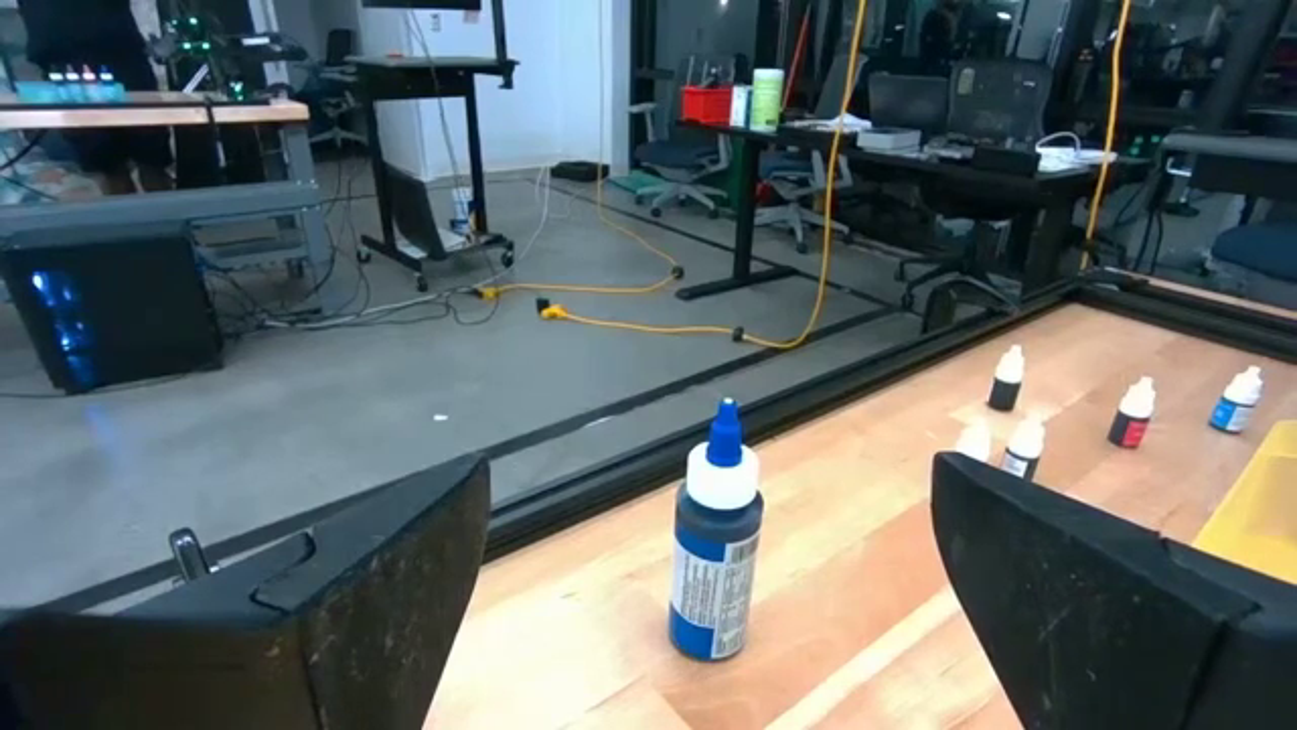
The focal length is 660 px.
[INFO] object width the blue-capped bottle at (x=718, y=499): 3.2 cm.
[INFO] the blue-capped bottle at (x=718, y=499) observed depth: 24.4 cm.
